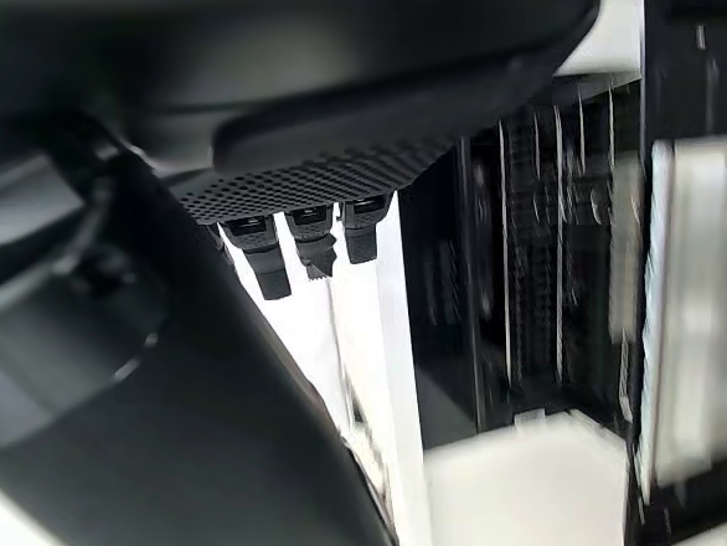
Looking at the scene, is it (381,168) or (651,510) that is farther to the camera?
(651,510)

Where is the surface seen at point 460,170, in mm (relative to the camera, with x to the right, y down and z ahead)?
(123, -130, 480)

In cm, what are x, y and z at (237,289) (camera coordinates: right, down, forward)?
(-2.1, 0.3, 6.0)

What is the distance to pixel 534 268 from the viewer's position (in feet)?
1.711

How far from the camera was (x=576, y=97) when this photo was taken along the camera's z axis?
475mm

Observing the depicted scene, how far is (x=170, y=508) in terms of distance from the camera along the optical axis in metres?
0.053

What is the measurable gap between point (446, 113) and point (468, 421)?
0.562 m

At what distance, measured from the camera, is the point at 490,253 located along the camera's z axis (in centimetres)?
50.9

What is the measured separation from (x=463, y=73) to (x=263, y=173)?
38 mm

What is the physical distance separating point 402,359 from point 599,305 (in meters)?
0.299

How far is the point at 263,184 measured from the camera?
0.250 ft

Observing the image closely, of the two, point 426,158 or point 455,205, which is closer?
point 426,158

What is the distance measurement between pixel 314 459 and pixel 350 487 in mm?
14

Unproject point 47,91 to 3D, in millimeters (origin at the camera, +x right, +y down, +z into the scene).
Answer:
(-37, -21, 42)

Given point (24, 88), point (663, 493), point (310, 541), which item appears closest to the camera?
point (24, 88)

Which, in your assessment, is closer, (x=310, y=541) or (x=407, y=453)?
(x=310, y=541)

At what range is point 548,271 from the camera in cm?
52.5

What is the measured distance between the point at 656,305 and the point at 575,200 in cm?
27.7

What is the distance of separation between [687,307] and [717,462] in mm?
129

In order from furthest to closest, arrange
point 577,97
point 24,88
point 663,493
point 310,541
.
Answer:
point 577,97 → point 663,493 → point 310,541 → point 24,88

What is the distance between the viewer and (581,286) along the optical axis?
53.4 cm

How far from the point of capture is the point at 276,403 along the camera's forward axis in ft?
0.202

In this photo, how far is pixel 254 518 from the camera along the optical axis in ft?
0.195
